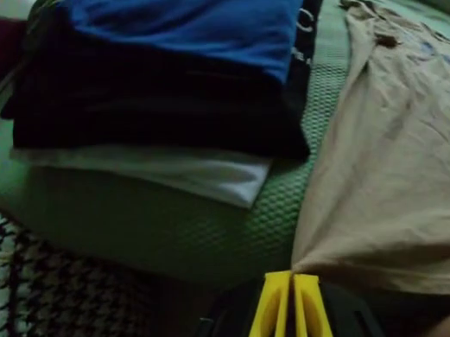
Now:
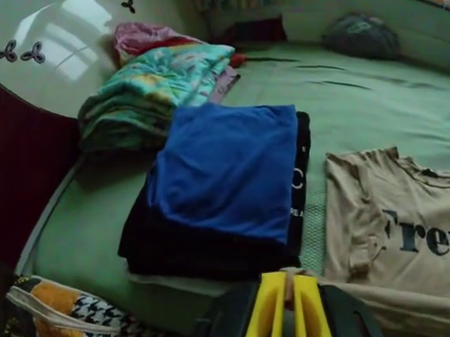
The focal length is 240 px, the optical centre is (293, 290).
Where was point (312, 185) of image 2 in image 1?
[324, 48]
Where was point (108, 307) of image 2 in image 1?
[1, 221]
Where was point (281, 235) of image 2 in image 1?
[275, 67]
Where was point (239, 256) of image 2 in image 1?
[193, 92]
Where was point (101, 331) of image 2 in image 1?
out of view
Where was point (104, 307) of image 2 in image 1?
out of view
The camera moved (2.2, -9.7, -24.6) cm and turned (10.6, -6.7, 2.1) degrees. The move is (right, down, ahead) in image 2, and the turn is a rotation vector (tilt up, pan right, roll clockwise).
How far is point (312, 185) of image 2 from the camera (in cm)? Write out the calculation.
Match in image 1: (324, 48)
Lens distortion: too large to triangulate
Depth ≈ 62.5 cm
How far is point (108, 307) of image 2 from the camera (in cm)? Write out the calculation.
Match in image 1: (1, 221)
Lens distortion: too large to triangulate
Depth ≈ 52.1 cm
